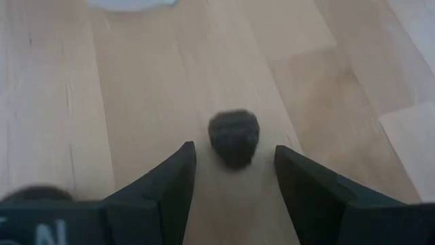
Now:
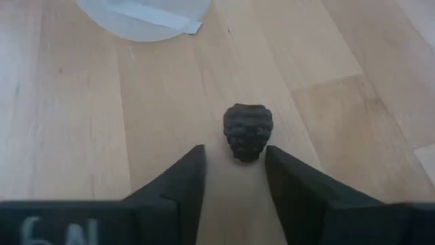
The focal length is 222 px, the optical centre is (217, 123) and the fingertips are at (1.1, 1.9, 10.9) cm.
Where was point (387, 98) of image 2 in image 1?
[358, 69]
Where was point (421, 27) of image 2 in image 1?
out of view
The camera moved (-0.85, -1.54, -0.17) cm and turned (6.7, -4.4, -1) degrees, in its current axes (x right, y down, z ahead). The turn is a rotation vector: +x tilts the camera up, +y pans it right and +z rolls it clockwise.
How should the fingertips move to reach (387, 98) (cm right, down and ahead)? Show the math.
Match in image 1: (358, 69)
Lens distortion: small
Without the rotation = (358, 69) rotated by (-6.7, 4.4, 1) degrees = (381, 96)
Shift in x = 381 - 387 = -6 px, too small to triangulate
Estimated depth ≈ 12.6 cm
Right of the camera ≈ 9.8 cm
Down from the camera ≈ -1.5 cm
From the fingertips = (right, down, depth) - fingertips = (9.8, -1.5, 12.6) - (1.1, 1.9, 10.9) = (8.7, -3.4, 1.7) cm
If I closed now, would that point be between the fingertips? no
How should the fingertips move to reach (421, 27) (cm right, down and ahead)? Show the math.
Match in image 1: out of view, so can't triangulate
Estimated depth ≈ 14.3 cm
Right of the camera ≈ 13.3 cm
Down from the camera ≈ -6.2 cm
From the fingertips = (right, down, depth) - fingertips = (13.3, -6.2, 14.3) - (1.1, 1.9, 10.9) = (12.2, -8.1, 3.4) cm
If I closed now, would that point be between the fingertips? no
